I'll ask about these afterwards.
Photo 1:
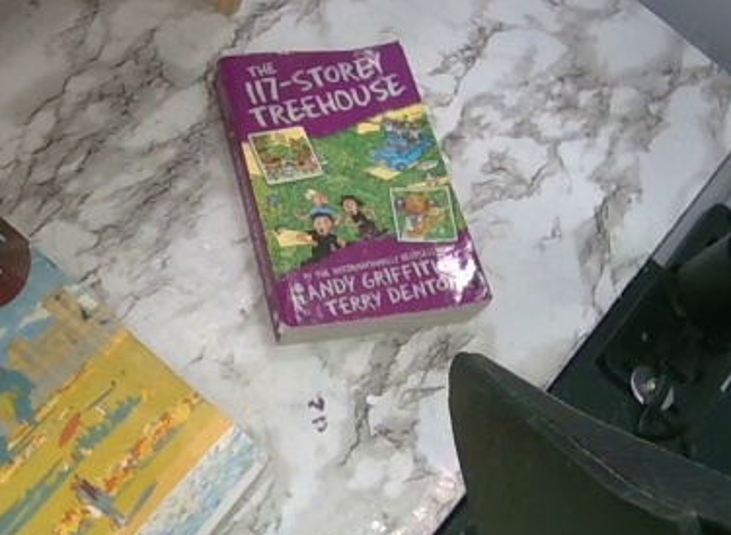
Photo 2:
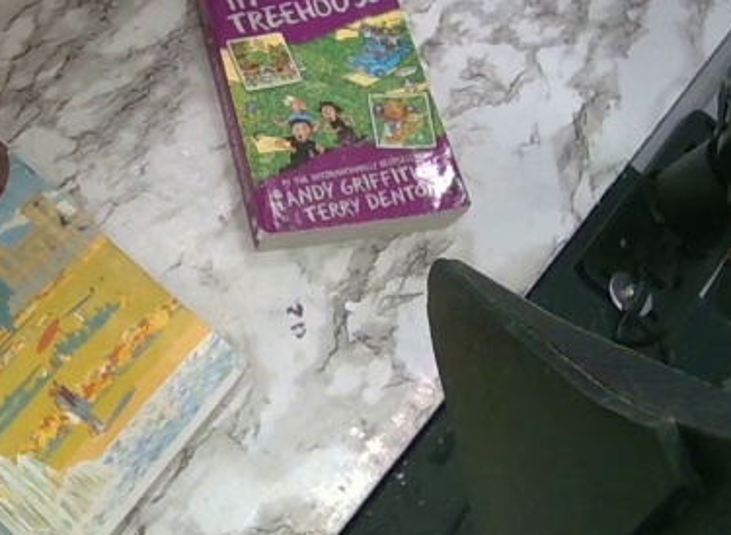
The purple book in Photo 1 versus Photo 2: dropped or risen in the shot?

dropped

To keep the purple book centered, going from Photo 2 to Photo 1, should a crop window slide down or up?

down

